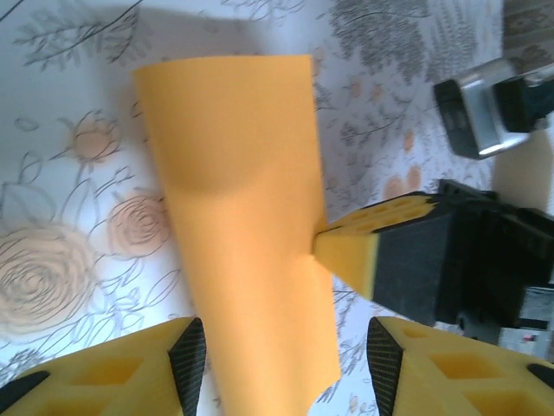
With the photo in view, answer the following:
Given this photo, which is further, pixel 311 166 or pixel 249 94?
pixel 311 166

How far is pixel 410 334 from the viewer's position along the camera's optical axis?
0.078m

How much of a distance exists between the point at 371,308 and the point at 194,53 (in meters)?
0.237

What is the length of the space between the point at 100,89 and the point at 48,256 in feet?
0.214

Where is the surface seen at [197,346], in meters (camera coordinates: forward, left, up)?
(0.088, 0.022, -0.036)

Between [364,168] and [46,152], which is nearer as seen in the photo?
[46,152]

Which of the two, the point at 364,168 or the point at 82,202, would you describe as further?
the point at 364,168

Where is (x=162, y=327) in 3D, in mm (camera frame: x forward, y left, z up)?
(83, 29, -29)

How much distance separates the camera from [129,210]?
0.140 meters

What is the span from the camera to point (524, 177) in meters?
0.158

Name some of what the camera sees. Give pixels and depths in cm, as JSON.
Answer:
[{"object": "paper", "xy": [243, 173], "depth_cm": 14.6}]

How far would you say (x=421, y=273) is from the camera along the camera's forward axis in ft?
0.518

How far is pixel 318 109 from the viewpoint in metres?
0.216

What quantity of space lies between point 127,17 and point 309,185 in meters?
0.109

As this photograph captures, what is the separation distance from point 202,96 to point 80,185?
5.7cm

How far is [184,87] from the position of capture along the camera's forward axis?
0.416ft

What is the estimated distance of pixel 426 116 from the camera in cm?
32.8

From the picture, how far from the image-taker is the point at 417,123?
0.317 meters
